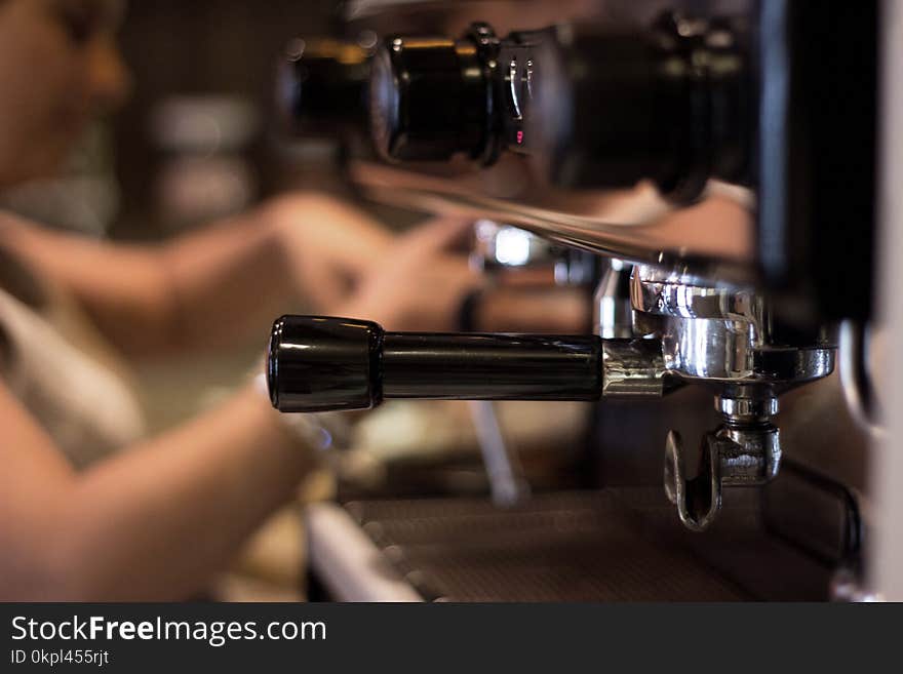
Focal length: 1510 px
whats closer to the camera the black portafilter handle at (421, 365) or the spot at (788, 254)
The spot at (788, 254).

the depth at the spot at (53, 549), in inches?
I'd estimate 33.0in.

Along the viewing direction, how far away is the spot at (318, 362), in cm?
54.7cm, roughly.

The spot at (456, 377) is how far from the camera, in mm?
Somewhere near 561mm.

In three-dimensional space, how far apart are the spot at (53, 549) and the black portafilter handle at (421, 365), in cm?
Estimated: 36.5cm.

